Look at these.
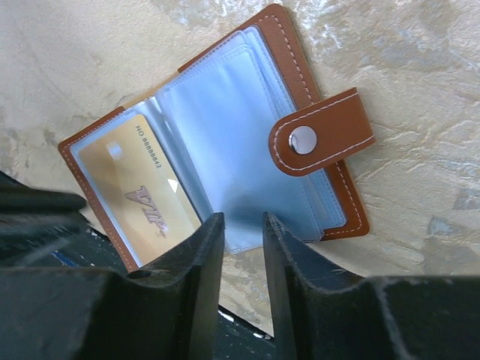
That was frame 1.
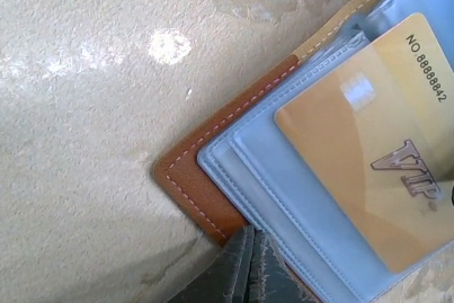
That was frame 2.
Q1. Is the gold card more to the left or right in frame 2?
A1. right

